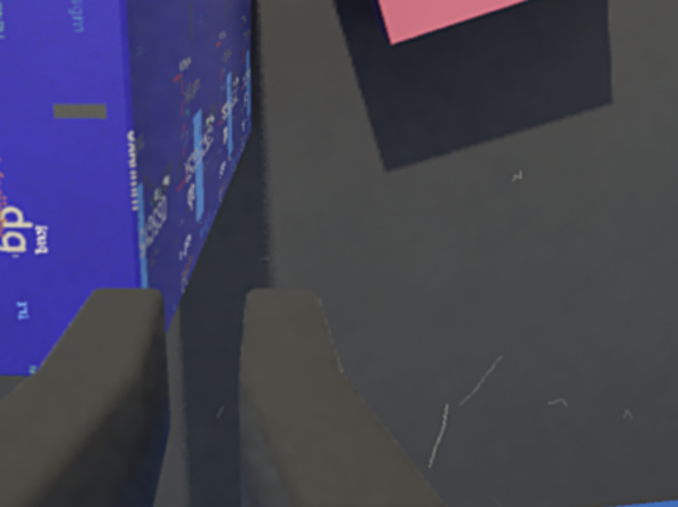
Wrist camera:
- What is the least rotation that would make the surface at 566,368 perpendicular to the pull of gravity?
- About 0 degrees
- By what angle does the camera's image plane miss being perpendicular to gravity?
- About 20 degrees
